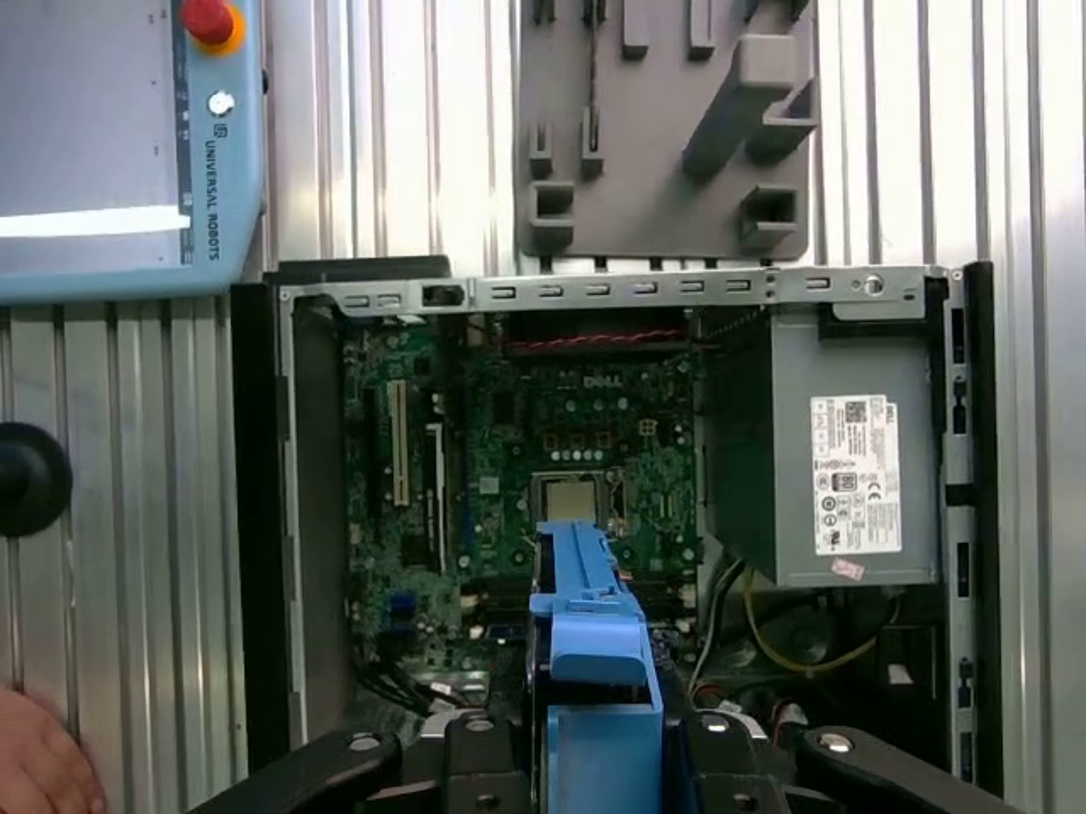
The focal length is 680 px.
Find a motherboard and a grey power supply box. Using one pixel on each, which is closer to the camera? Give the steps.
Motherboard: pixel (562, 458), depth ~ 46.7 cm
Grey power supply box: pixel (847, 458), depth ~ 32.7 cm
Comparison: 32.7 < 46.7
Answer: grey power supply box
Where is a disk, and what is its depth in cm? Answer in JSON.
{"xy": [593, 653], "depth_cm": 12.6}
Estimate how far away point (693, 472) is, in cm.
47.2
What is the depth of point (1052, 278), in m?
0.482
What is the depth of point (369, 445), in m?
0.467
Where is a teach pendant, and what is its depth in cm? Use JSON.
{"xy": [100, 146], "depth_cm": 45.1}
